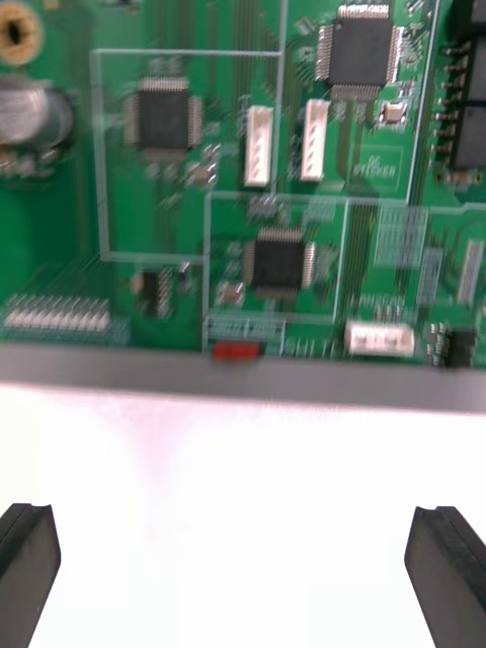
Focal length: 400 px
Q: From the image, estimate how long the white connector at (x=260, y=123) really is.
A: It measures roughly 1.3 cm.
